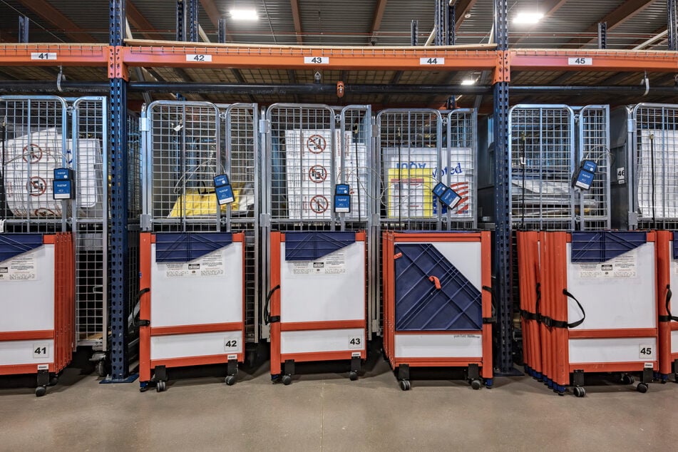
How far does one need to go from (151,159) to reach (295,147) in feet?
3.95

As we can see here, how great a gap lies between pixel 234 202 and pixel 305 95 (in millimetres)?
1708

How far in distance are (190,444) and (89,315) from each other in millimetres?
1850

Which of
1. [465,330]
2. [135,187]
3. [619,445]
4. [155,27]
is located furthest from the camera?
[155,27]

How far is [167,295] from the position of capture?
258 centimetres

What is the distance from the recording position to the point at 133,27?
17.4 ft

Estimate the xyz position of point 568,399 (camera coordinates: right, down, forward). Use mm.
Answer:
(1661, 1256, 2395)

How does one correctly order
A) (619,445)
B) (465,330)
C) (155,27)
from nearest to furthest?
(619,445), (465,330), (155,27)

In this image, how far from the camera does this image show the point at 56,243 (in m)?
2.55

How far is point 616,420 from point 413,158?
2406 mm

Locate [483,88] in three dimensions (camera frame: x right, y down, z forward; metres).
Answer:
(1.28, -1.22, 2.93)

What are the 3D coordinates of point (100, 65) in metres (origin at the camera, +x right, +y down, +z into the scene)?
(-1.97, -1.32, 2.73)

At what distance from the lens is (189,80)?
11.1ft

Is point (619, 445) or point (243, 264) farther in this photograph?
point (243, 264)

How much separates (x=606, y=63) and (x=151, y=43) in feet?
12.5

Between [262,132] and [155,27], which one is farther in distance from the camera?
[155,27]

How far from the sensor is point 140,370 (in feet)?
8.29

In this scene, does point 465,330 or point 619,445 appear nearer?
point 619,445

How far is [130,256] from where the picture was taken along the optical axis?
9.93ft

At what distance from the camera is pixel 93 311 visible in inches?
125

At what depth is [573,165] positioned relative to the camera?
9.80 feet

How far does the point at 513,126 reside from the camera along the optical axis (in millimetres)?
3205

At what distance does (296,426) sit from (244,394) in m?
0.60
